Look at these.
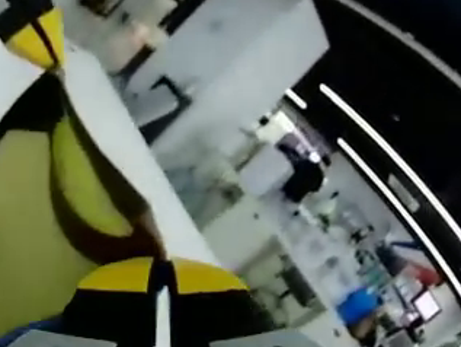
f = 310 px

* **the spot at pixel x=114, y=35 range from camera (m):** 5.03
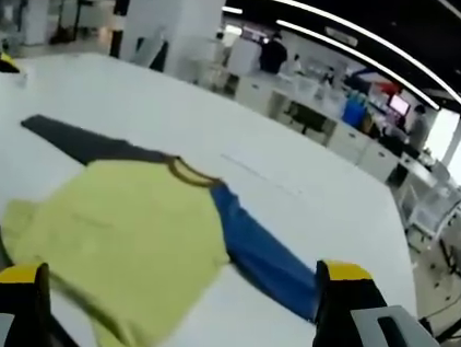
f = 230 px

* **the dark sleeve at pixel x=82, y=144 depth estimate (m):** 0.48
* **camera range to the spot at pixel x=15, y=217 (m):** 0.25
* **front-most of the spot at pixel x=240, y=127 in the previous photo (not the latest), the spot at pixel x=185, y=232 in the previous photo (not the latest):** spot at pixel x=185, y=232 in the previous photo (not the latest)
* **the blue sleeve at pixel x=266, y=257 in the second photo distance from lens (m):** 0.40
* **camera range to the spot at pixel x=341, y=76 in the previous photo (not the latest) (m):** 4.61
